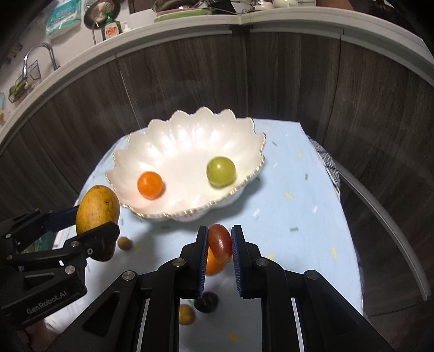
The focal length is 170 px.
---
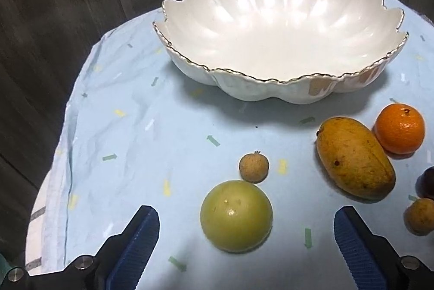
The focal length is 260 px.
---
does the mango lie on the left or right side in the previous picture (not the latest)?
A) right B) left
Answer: B
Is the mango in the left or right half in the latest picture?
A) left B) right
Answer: B
